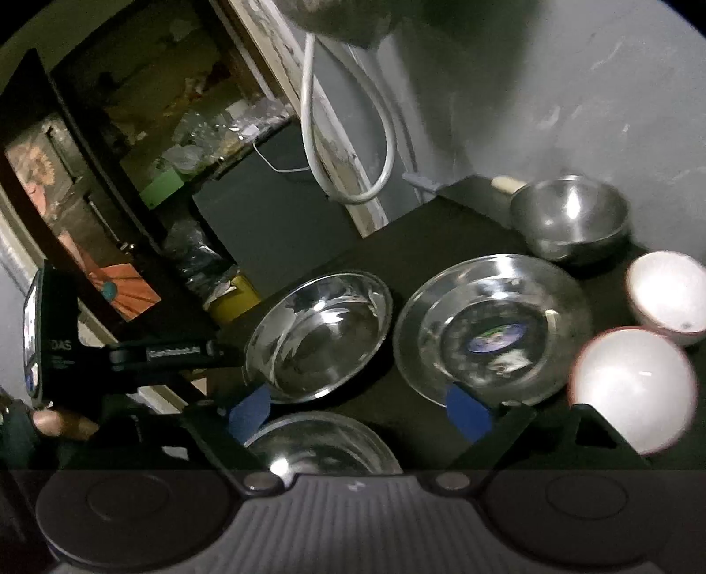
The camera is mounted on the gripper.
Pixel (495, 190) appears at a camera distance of 0.399 m.
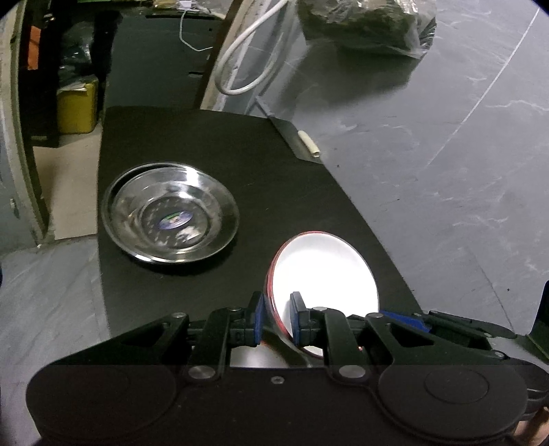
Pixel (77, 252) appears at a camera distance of 0.875 m.
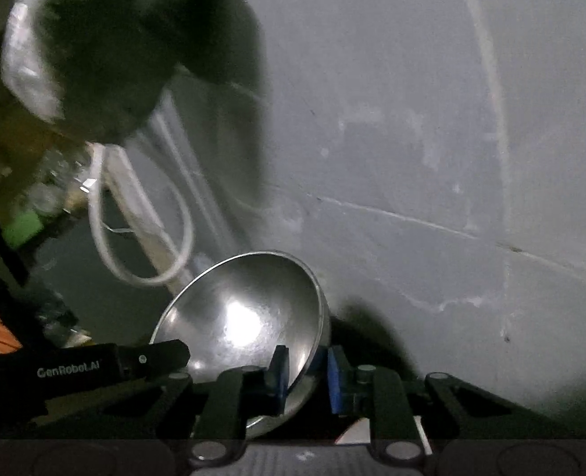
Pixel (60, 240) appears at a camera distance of 0.854 m.
